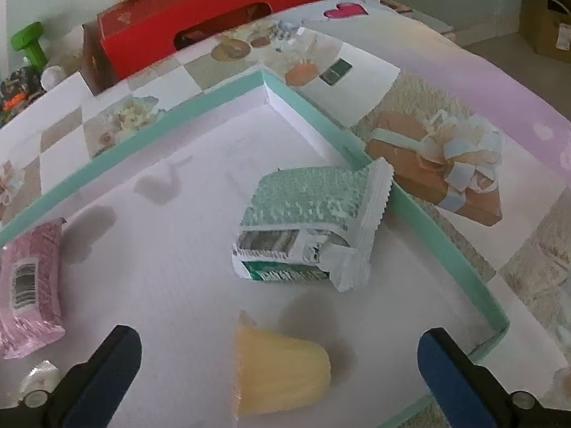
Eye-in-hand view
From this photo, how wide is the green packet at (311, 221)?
about 2.5 in
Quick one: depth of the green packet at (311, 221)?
about 5.5 in
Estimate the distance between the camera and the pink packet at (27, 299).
about 6.0 in
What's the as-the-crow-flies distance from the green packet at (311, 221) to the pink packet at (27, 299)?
about 6.5 in
